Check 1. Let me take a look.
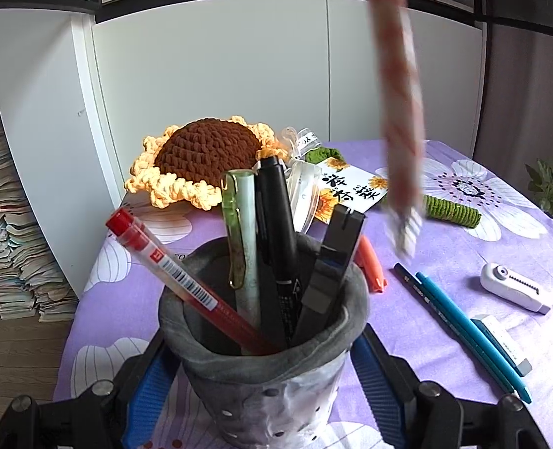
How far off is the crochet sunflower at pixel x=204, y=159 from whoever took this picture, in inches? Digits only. 12.4
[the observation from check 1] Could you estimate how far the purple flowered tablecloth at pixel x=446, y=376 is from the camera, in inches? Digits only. 6.1
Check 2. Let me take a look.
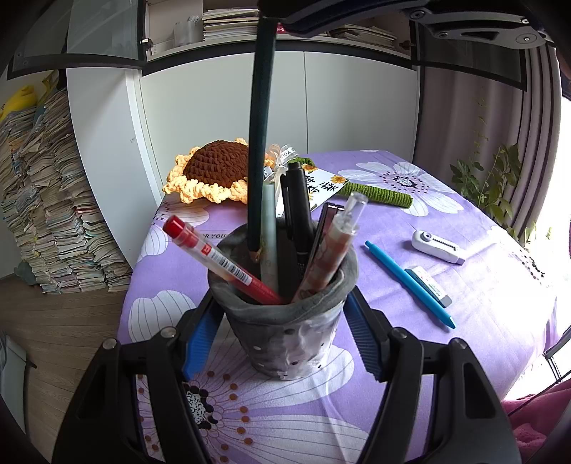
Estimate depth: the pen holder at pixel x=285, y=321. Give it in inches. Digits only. 3.1
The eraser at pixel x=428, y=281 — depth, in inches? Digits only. 7.3
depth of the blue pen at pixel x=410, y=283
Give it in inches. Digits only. 7.5
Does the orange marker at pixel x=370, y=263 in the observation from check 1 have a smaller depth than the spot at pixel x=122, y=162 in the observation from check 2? Yes.
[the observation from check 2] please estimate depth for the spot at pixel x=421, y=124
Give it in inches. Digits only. 31.0
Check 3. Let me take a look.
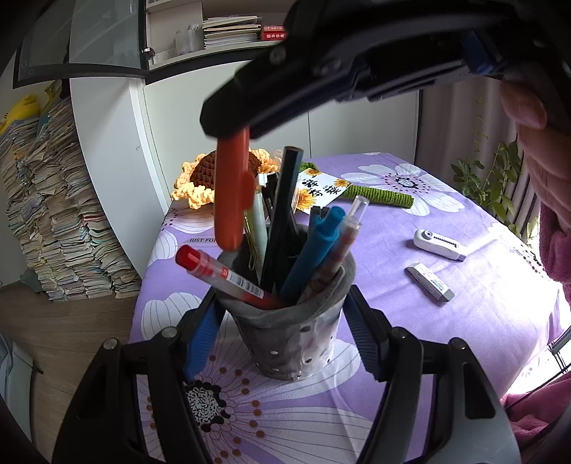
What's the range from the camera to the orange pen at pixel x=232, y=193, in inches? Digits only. 3.3
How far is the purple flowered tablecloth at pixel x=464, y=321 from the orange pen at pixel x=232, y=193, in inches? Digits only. 9.1
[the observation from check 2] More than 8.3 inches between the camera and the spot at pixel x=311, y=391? No.
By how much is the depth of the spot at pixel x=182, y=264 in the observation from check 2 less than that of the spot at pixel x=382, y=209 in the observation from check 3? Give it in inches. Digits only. 3.3
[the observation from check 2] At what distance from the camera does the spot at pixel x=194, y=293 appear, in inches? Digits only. 8.0
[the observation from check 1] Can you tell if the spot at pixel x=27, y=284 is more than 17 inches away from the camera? Yes.
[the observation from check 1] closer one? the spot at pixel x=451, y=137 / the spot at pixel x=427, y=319 spot at pixel x=427, y=319
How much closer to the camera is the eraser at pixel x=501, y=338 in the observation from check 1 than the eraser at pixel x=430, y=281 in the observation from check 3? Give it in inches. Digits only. 1.0
